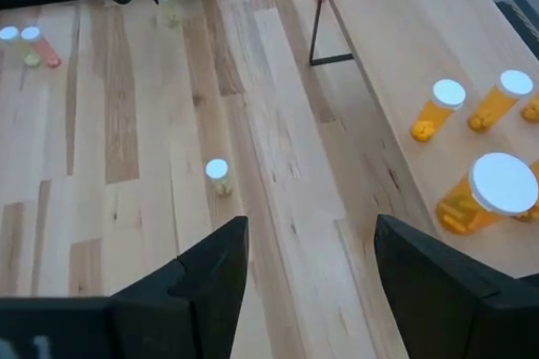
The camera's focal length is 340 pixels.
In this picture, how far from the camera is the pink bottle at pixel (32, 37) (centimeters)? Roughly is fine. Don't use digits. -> Fifty centimetres
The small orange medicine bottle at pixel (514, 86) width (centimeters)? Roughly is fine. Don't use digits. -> Two centimetres
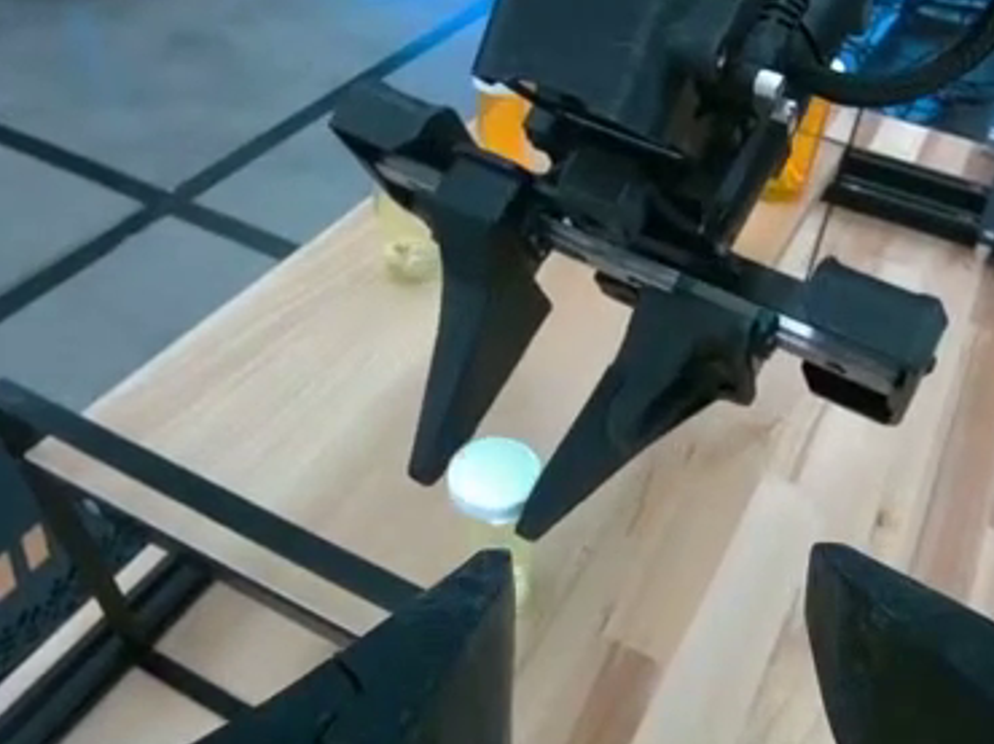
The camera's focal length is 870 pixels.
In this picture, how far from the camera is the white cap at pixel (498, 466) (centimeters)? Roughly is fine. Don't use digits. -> Twenty-four centimetres
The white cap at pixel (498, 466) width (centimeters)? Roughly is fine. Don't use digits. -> Two centimetres
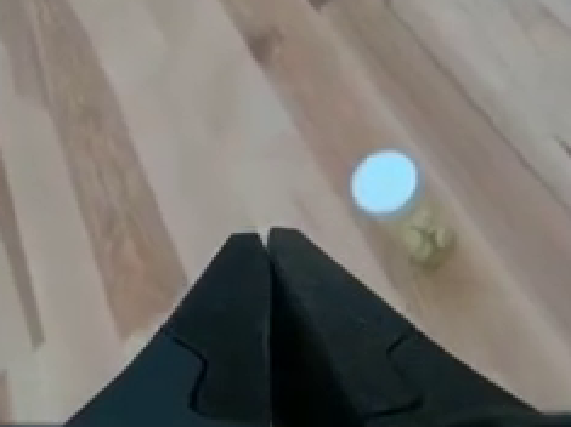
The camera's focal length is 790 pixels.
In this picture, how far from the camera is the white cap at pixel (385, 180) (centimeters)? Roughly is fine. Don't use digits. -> Thirty centimetres
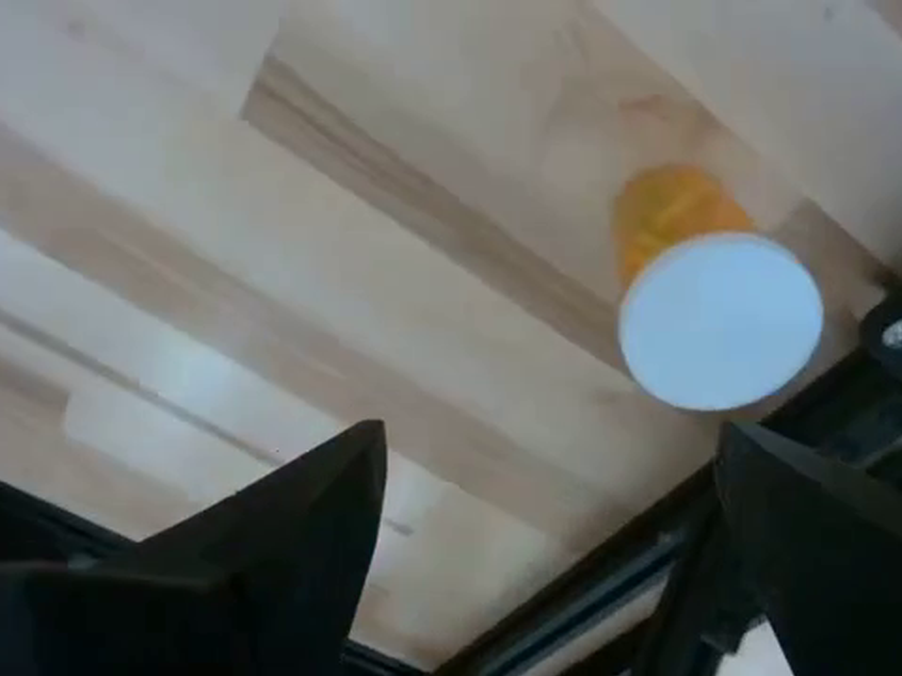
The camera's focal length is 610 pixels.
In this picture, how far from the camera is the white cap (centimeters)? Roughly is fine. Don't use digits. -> Fourteen centimetres
